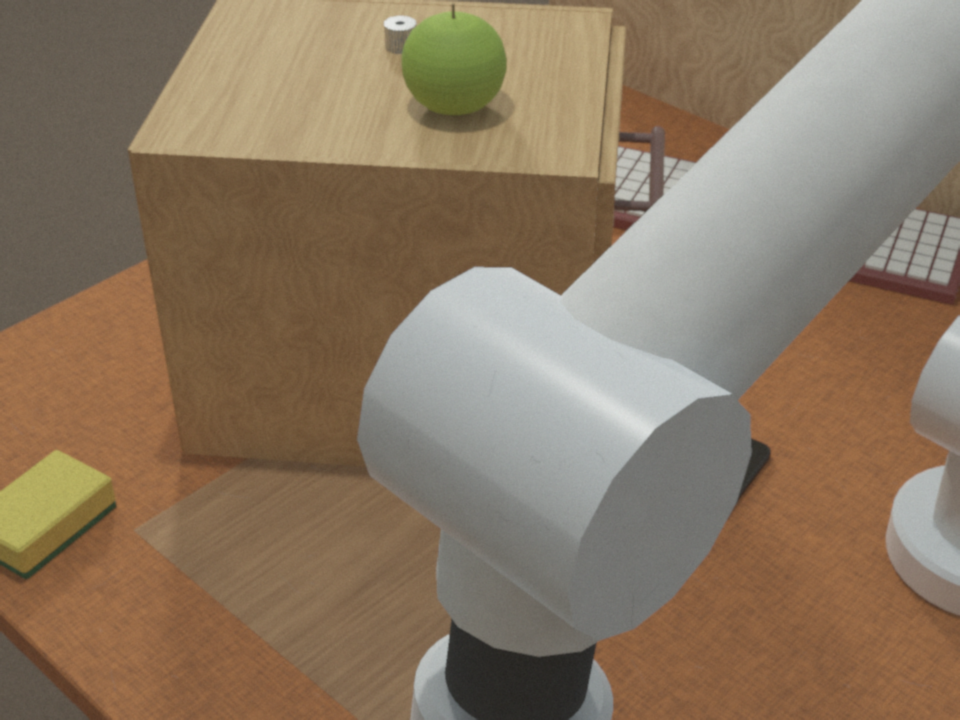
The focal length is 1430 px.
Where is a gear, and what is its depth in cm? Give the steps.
Location: (397, 33)
Edge pixels: (400, 16), (400, 53)
Size in the image = 53 - 16 = 37 px
True size ~ 2.9 cm
Depth = focal length * true size / size in the image = 1430 * 2.9 / 37 = 112.1 cm
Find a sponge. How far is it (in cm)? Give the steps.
Location: (50, 511)
Edge pixels: (19, 477), (72, 542)
Size in the image = sqrt((72 - 19)**2 + (542 - 477)**2) = 84 px
True size ~ 6.4 cm
Depth = focal length * true size / size in the image = 1430 * 6.4 / 84 = 109.0 cm
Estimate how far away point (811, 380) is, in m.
1.189
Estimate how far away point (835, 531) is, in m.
1.051
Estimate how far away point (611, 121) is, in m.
1.002
